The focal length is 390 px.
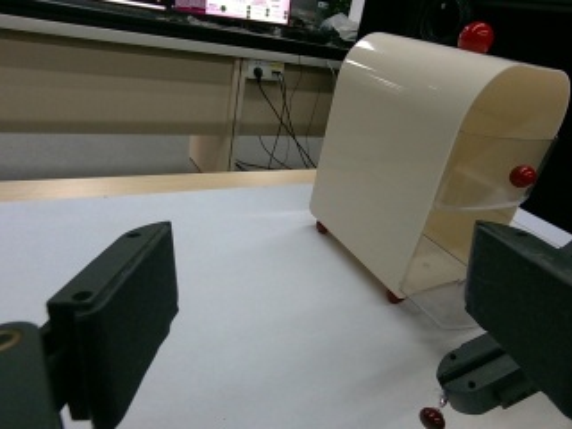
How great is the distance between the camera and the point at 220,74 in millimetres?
1684

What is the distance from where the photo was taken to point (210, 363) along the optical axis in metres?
0.26

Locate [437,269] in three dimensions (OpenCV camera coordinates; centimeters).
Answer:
(13.0, 4.7, 33.1)

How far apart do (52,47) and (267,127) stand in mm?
933

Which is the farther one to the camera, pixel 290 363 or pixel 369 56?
pixel 369 56

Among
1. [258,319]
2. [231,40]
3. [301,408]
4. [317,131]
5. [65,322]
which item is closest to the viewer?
[65,322]

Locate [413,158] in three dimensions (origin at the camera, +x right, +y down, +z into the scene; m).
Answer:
(0.100, -0.044, 0.303)

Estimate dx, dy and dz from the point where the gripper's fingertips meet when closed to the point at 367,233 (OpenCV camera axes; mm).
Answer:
(65, 10, 248)

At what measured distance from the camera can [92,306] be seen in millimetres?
63

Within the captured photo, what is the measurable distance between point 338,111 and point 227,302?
210mm

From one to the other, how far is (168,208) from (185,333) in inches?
7.59

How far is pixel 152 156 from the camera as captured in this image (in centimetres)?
227.4

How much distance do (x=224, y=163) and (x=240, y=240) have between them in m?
1.59

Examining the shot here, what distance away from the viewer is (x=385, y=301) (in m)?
0.36

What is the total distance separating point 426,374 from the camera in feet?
0.94

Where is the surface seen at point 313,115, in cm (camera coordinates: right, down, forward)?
(14.3, -51.0, 199.7)

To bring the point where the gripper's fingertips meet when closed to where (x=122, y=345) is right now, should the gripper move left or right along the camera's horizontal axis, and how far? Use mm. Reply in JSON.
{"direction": "left", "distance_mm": 40}

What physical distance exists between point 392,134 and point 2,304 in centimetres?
32.0

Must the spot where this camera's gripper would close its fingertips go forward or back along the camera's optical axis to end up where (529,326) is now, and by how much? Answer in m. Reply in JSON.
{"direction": "back", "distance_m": 0.034}

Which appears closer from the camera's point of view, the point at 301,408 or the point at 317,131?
the point at 301,408

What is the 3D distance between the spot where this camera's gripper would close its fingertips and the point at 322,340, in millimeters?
207

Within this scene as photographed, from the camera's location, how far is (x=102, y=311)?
63mm

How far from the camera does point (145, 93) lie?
1600 mm

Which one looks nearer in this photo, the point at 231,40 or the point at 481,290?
the point at 481,290

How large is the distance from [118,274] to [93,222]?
35.7 centimetres

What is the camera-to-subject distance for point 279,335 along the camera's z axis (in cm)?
29.7

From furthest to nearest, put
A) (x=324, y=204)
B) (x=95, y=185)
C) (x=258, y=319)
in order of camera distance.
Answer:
1. (x=95, y=185)
2. (x=324, y=204)
3. (x=258, y=319)
